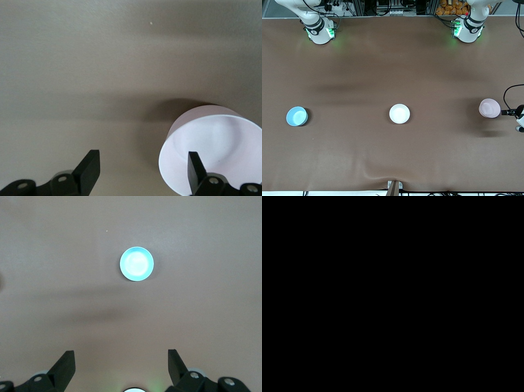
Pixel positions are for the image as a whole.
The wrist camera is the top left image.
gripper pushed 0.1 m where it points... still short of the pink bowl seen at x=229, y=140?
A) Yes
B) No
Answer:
B
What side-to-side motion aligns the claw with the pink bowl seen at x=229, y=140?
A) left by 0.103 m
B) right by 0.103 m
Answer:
B
